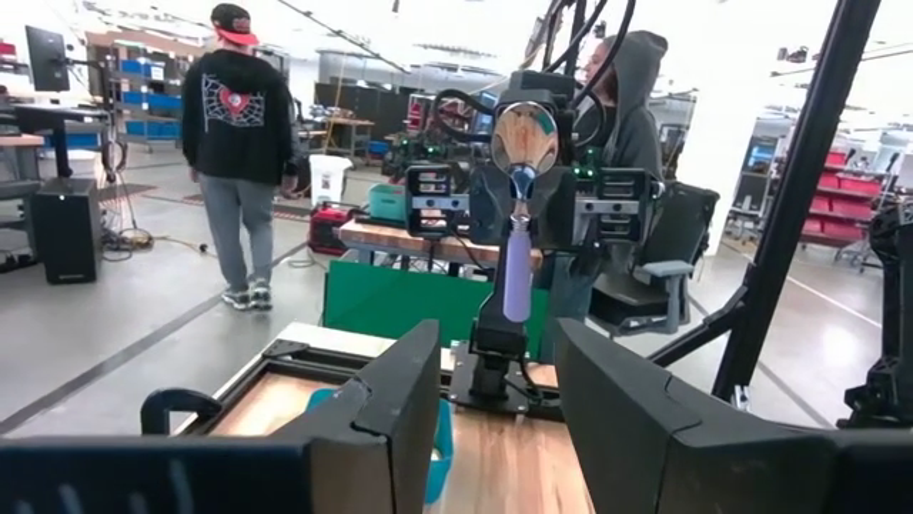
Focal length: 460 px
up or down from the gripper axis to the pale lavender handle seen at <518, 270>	down
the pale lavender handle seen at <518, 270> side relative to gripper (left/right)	right
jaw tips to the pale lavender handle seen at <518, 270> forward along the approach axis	7.0 inches
